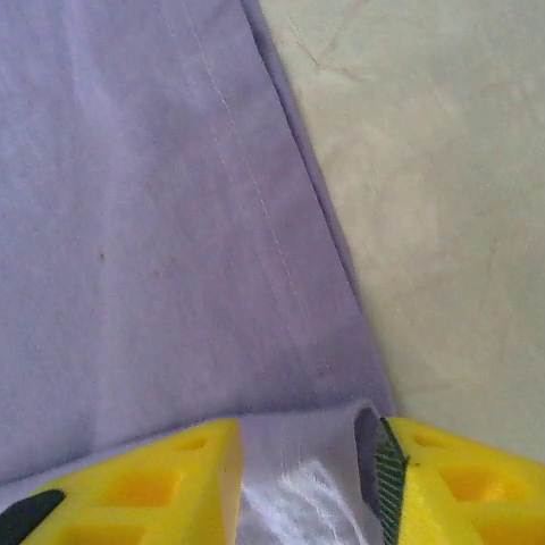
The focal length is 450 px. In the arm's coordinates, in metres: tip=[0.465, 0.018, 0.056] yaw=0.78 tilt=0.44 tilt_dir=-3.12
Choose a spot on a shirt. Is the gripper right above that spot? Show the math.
Shirt: pixel (149, 227)
Where the gripper would land: (353, 372)
Offset right in the picture ≈ -0.069 m
Offset up in the picture ≈ 0.041 m
Picture right, in the arm's axes = (cos(yaw), sin(yaw)) = (cos(0.78), sin(0.78)) = (0.711, 0.703)
Picture up, in the arm's axes = (-sin(yaw), cos(yaw)) = (-0.703, 0.711)
Move = offset right × picture right + offset up × picture up = -0.069 × (0.711, 0.703) + 0.041 × (-0.703, 0.711) = (-0.078, -0.019) m
New position = tip + move = (0.465, 0.018) + (-0.078, -0.019) = (0.387, -0.001) m
Length of the move = √((-0.078)² + (-0.019)²) = 0.080 m
Lined up (within 0.02 m)? 0.080 ≥ 0.02, so no
